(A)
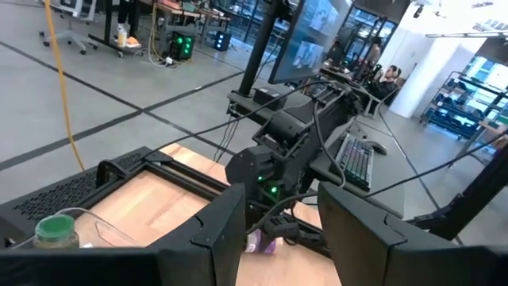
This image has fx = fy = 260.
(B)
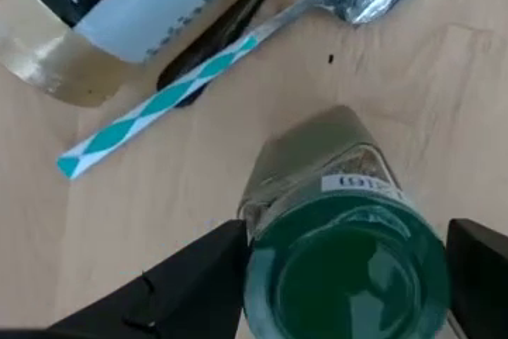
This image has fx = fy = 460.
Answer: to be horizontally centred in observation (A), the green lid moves right.
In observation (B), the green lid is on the right.
